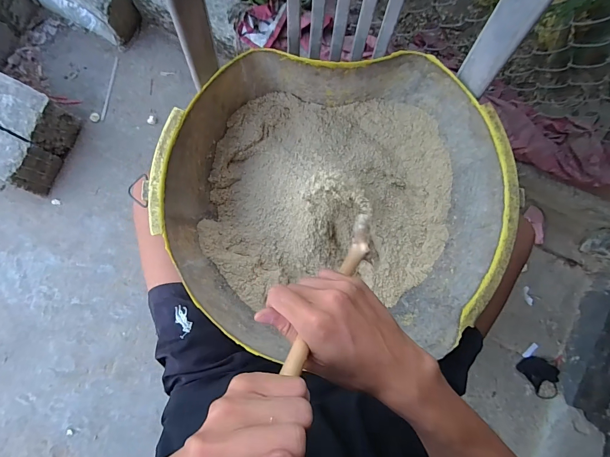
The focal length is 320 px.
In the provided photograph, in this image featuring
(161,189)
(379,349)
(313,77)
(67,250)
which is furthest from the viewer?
(67,250)

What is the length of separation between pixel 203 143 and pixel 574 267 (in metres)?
1.178

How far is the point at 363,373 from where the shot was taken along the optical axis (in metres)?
0.244

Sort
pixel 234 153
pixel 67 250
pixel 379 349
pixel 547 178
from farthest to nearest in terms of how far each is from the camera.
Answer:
pixel 67 250
pixel 547 178
pixel 234 153
pixel 379 349

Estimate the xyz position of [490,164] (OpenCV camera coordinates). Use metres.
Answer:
(0.244, -0.085, 0.419)

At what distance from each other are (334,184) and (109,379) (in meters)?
0.992

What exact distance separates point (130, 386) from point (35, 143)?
2.495 ft

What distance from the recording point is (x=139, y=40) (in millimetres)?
1001

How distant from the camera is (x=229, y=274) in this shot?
1.572ft

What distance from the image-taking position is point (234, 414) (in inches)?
7.06

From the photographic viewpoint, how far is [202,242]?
1.553 ft

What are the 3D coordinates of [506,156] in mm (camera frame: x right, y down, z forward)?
(252, -90, 398)

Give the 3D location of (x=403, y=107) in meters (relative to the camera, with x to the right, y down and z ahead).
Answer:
(0.154, -0.189, 0.496)

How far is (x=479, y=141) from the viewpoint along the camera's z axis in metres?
0.427

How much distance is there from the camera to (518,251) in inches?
20.38

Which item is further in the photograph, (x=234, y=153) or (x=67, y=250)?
(x=67, y=250)

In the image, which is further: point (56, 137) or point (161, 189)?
point (56, 137)

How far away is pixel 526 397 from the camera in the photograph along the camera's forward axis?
0.993m

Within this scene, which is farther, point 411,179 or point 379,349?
point 411,179

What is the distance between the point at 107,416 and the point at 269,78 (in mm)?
1092

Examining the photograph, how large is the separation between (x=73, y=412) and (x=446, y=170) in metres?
1.211

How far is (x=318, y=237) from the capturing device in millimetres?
479

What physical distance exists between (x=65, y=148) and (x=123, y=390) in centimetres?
76.7
